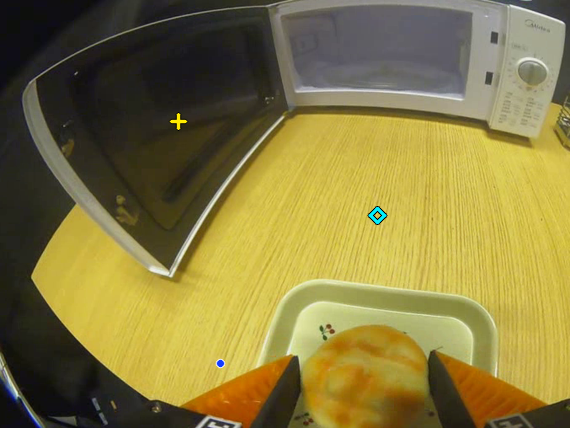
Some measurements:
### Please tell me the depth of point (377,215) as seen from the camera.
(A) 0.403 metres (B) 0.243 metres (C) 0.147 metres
(B) 0.243 metres

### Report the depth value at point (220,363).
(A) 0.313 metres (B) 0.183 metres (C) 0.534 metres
(B) 0.183 metres

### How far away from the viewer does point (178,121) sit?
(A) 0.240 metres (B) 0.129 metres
(A) 0.240 metres

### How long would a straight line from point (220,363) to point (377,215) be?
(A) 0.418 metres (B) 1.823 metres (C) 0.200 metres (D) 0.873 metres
(C) 0.200 metres

